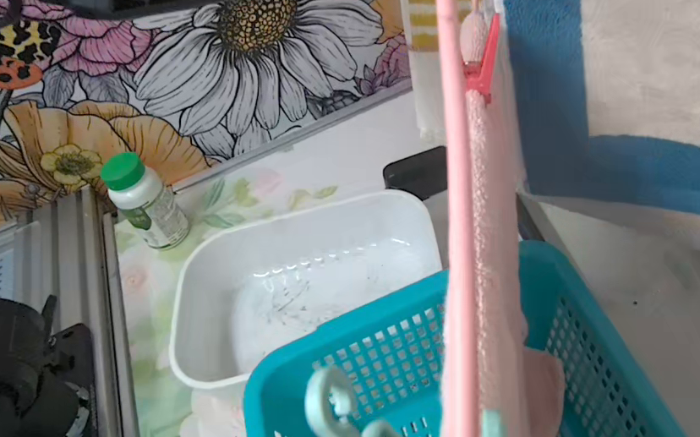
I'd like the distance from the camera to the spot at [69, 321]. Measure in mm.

About 671 mm.

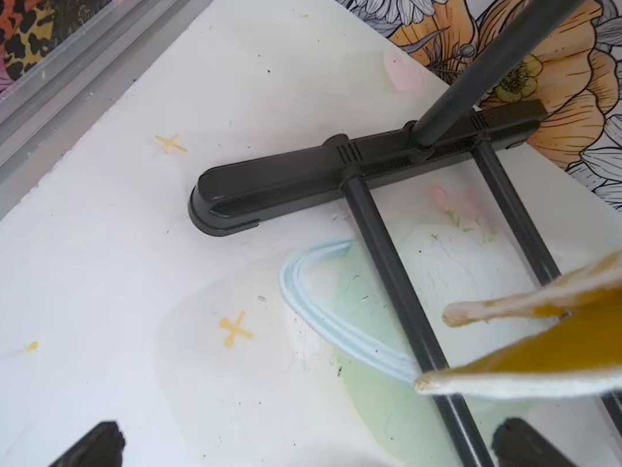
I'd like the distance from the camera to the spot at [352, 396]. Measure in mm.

About 274 mm.

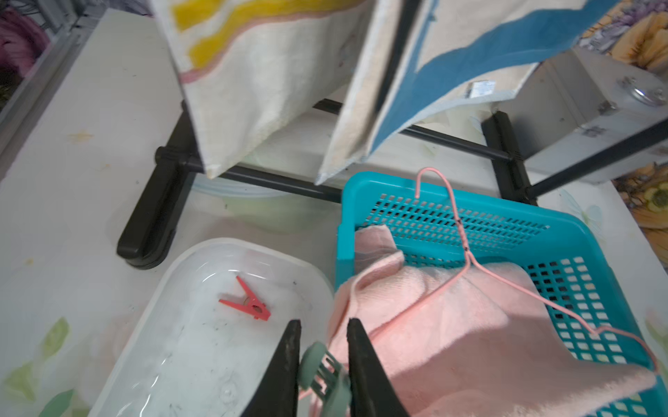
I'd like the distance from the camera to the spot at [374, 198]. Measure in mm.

About 270 mm.

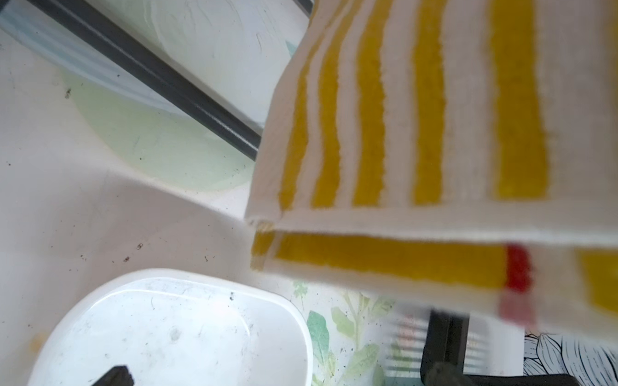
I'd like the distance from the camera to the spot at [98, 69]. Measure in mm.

About 203 mm.

